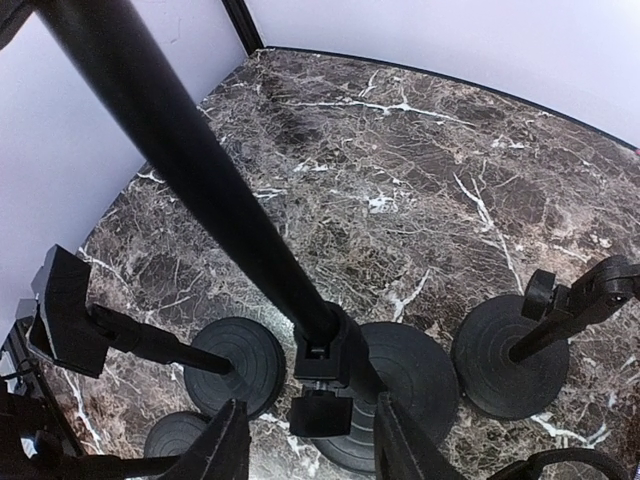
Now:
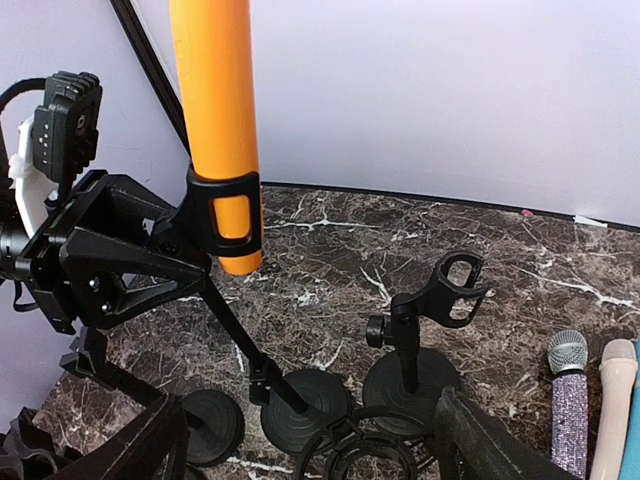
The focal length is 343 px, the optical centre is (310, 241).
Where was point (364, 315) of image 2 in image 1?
[458, 239]
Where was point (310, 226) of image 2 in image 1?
[385, 109]
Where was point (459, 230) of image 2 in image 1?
[572, 153]
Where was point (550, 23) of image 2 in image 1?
out of view
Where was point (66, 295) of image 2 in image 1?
moved
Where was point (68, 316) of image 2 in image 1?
moved
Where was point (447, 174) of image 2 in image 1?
[561, 81]
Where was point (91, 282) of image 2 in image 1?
moved
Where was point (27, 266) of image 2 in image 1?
moved
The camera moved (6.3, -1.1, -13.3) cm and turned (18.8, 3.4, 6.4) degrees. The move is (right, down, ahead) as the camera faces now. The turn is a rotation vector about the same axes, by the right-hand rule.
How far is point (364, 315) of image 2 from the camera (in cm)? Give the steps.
Same point in image 1: (458, 239)
Lens distortion: too large to triangulate
Depth by eye ≈ 45.4 cm
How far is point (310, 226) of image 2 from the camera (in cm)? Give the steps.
Same point in image 1: (385, 109)
Lens distortion: too large to triangulate
Depth by eye ≈ 61.2 cm
